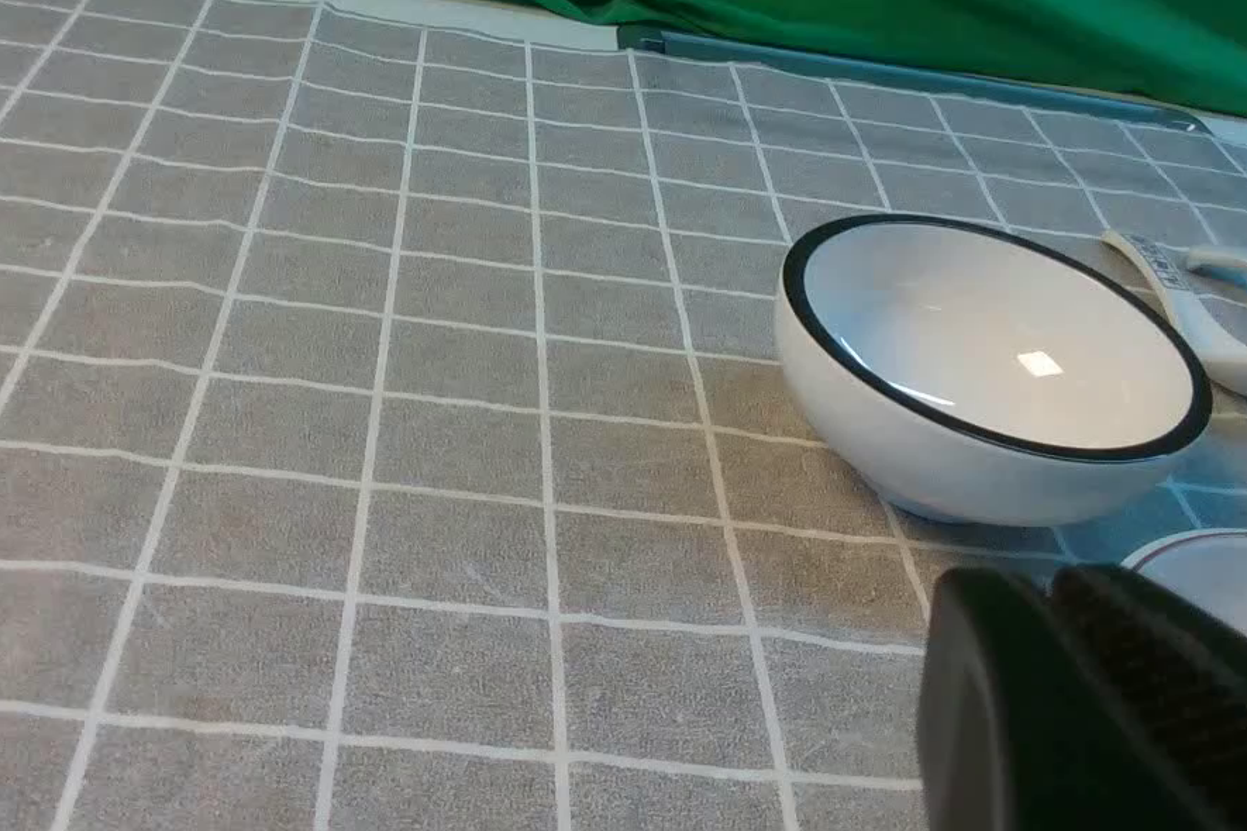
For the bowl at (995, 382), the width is 10.3 cm.
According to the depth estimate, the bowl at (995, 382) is 36.8 cm from the camera.
